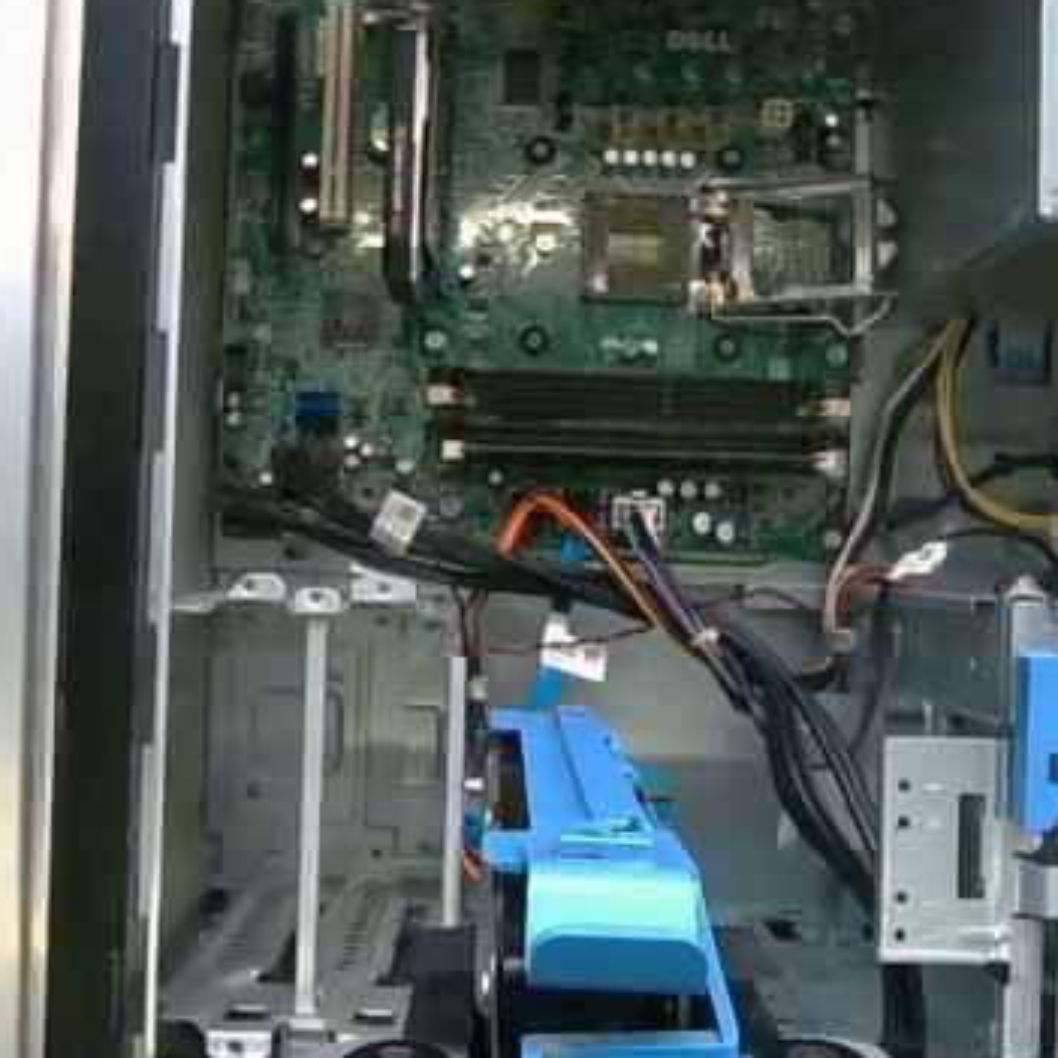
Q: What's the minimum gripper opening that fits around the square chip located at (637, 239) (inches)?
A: ~1.6 inches
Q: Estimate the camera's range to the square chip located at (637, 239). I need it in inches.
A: ~18.3 inches
